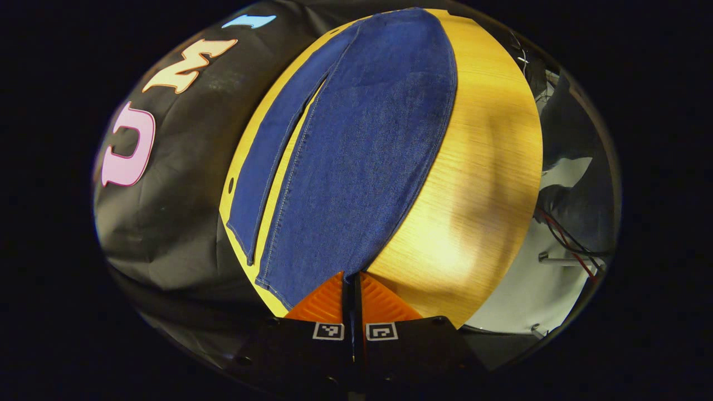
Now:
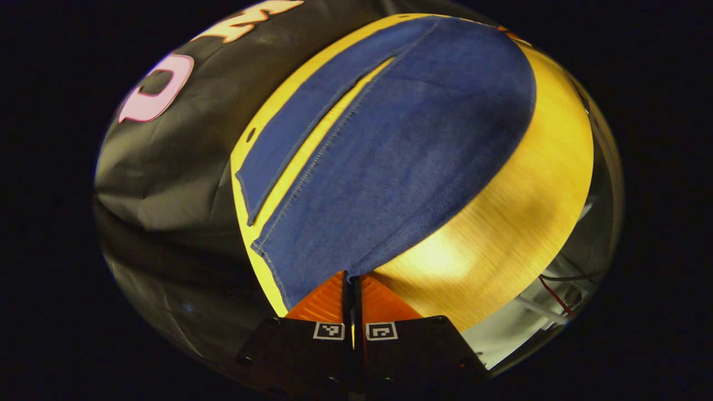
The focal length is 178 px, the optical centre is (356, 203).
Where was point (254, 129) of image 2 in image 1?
[232, 179]
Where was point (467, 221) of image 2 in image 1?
[435, 191]
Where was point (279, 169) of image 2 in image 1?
[261, 205]
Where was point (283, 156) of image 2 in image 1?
[261, 193]
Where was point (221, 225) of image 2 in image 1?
[230, 277]
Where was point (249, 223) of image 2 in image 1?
[249, 262]
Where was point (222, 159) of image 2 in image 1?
[212, 215]
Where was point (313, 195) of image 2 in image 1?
[293, 218]
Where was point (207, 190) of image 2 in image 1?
[207, 247]
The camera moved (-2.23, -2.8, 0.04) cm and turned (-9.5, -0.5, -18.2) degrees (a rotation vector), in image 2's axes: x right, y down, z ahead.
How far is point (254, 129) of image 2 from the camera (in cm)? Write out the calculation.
Same point in image 1: (232, 179)
Lens distortion: too large to triangulate
Depth by eye ≈ 50.8 cm
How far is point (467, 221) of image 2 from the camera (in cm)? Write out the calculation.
Same point in image 1: (435, 191)
Lens distortion: too large to triangulate
Depth by eye ≈ 11.8 cm
